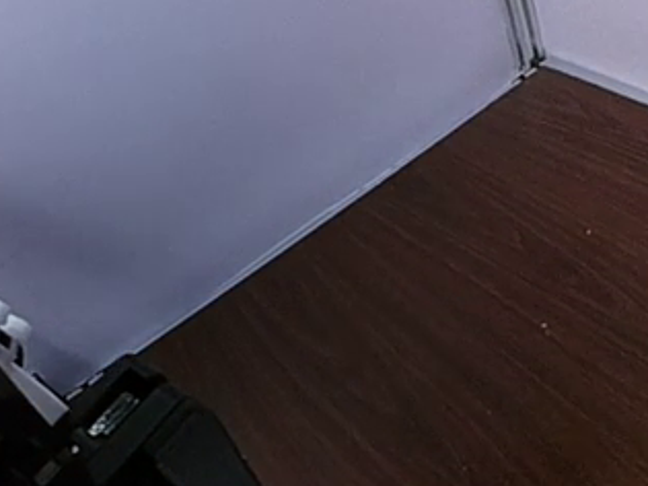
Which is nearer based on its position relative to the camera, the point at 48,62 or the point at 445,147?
the point at 48,62

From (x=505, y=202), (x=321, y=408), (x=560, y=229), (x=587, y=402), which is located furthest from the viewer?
(x=505, y=202)

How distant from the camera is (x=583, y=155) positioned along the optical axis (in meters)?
0.681

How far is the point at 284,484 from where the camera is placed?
528 millimetres

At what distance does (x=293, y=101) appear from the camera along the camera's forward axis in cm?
72.7

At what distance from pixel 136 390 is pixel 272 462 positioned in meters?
0.387

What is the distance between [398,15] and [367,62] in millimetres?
66

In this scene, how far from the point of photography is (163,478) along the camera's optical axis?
0.169 m

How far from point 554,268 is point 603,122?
0.211m

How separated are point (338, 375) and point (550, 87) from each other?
0.433 meters

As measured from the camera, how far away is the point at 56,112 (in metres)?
0.597

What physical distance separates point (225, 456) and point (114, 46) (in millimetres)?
523

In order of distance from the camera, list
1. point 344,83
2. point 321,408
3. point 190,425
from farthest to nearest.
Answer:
point 344,83
point 321,408
point 190,425

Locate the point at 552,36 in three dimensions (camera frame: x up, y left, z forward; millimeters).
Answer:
(256, -289, 821)

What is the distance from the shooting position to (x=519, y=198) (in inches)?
26.35

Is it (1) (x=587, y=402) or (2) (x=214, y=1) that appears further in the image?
(2) (x=214, y=1)

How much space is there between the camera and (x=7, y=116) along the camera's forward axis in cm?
57.4

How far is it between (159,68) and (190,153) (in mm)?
94

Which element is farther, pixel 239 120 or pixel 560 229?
pixel 239 120

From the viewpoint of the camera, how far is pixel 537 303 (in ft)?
1.874

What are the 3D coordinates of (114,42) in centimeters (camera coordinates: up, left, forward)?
(18.3, 19.1, 60.0)

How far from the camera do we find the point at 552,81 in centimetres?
79.3

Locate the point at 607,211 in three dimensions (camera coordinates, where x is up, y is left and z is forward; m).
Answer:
(0.028, -0.265, 0.616)
